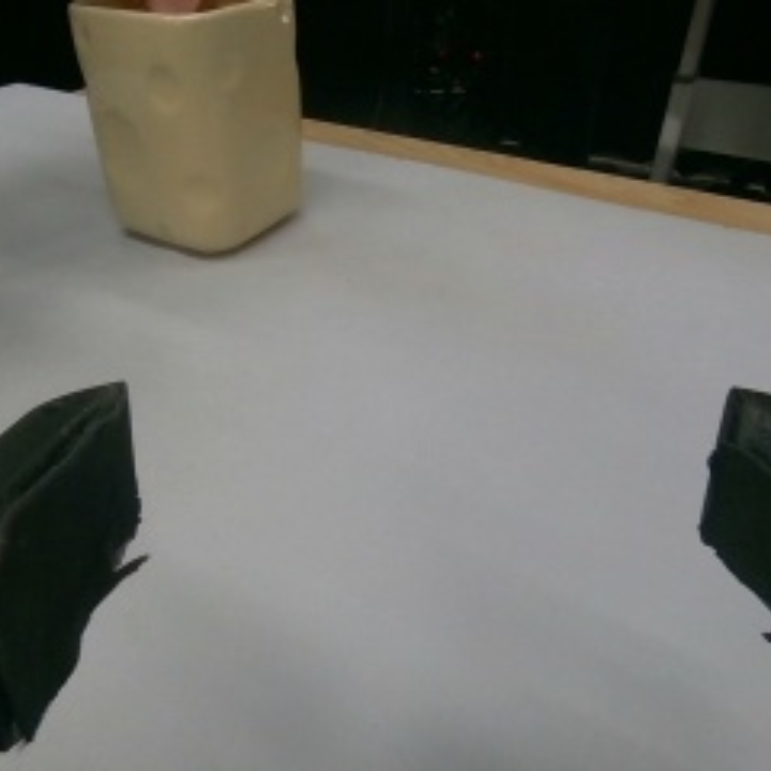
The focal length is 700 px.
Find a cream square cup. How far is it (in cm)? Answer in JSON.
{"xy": [191, 72], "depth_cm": 29.2}
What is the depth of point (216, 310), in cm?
31.1
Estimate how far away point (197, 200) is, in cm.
32.7
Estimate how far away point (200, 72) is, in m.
0.293
